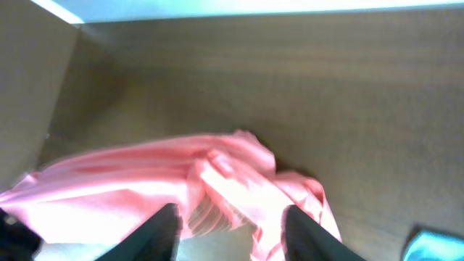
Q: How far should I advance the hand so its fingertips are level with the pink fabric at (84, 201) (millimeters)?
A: Approximately 120 millimeters.
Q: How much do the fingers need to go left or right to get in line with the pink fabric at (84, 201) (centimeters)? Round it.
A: 15 centimeters left, more or less.
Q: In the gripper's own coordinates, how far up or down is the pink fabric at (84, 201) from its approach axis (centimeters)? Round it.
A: It's 10 centimeters down.
